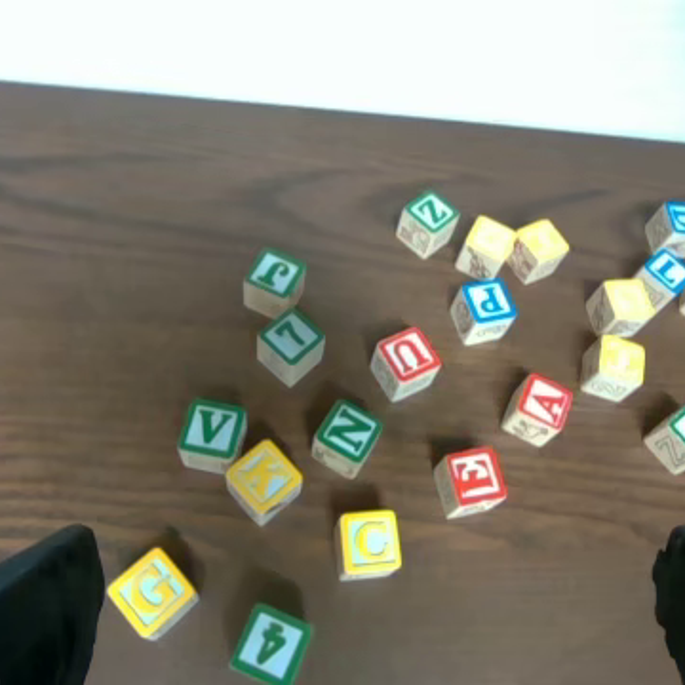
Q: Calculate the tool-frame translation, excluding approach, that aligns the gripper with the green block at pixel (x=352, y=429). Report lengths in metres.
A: Left 0.012 m, then down 0.123 m.
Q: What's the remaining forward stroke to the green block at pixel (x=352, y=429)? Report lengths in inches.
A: 8.6 in.
